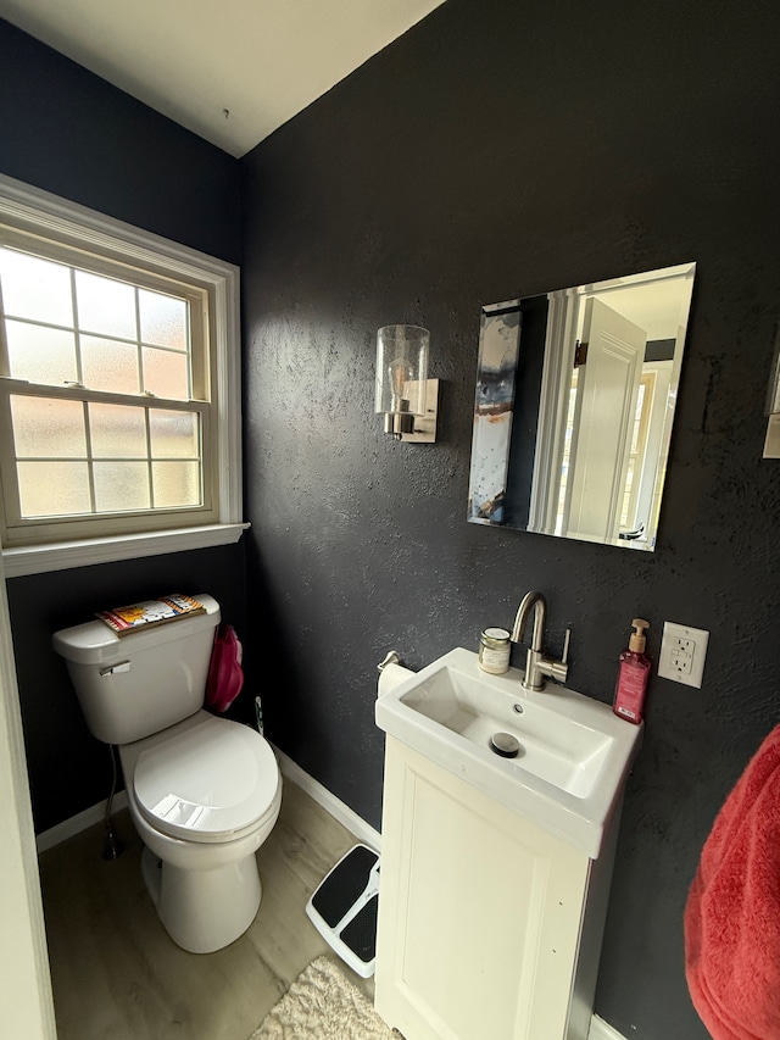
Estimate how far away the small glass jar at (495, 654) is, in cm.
107.9
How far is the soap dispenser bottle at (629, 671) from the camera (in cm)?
89.8
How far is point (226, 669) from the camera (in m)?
1.70
